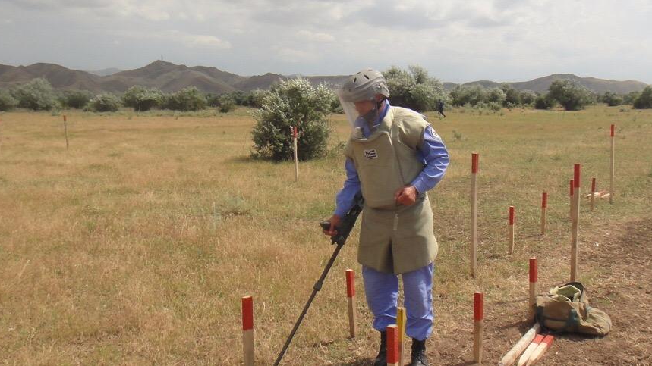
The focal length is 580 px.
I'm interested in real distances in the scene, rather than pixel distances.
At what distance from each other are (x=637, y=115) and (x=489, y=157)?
1315 inches

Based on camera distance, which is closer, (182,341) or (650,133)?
(182,341)

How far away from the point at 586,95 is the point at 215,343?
73791 millimetres

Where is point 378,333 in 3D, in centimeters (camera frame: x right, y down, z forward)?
(48, 136, 520)

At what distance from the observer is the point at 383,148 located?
4063 millimetres

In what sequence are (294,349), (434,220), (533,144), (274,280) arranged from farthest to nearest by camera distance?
(533,144), (434,220), (274,280), (294,349)

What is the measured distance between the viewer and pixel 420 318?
428 centimetres

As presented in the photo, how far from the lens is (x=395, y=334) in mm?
3349

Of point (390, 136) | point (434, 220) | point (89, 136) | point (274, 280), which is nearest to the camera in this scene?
point (390, 136)

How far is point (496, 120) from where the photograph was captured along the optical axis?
43.3 metres

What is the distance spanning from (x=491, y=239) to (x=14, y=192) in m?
10.3

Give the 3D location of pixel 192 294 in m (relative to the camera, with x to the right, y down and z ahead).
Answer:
(-1.44, 1.21, 6.44)

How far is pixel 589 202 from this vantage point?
35.6ft

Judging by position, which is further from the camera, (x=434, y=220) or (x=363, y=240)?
(x=434, y=220)

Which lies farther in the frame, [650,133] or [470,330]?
[650,133]

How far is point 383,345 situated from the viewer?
4564mm

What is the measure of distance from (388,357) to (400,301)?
2.98m

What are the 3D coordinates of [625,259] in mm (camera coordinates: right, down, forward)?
(3908, 997, 7270)

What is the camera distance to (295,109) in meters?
18.7

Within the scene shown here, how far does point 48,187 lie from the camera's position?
14.1m

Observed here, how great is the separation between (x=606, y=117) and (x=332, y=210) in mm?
40380

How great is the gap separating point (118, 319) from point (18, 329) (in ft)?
2.86

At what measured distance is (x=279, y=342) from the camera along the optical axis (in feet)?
16.8
